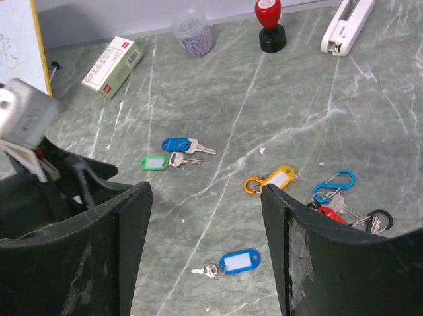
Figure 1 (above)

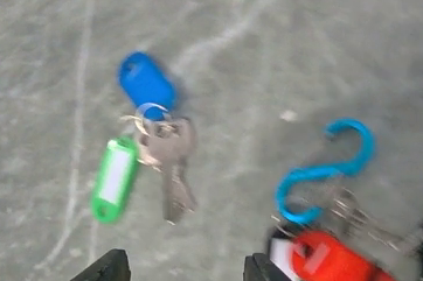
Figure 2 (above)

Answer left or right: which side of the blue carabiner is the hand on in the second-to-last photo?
Left.
